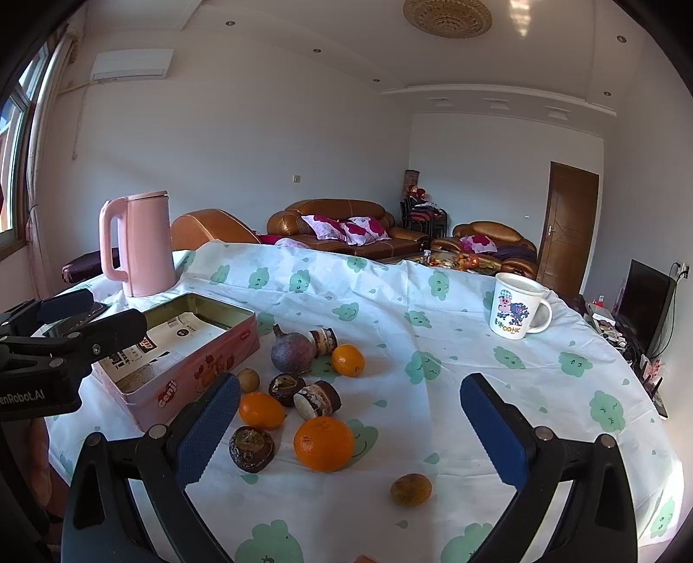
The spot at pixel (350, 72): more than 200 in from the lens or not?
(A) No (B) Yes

(A) No

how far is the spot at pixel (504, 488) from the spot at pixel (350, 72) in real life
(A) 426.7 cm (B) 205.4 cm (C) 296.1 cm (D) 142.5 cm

(A) 426.7 cm

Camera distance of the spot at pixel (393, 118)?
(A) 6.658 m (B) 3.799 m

(B) 3.799 m

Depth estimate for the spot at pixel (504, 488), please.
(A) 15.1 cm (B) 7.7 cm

(A) 15.1 cm

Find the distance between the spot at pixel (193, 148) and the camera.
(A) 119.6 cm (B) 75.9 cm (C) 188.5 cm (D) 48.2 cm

(C) 188.5 cm

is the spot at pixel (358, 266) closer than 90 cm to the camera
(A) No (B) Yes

(B) Yes

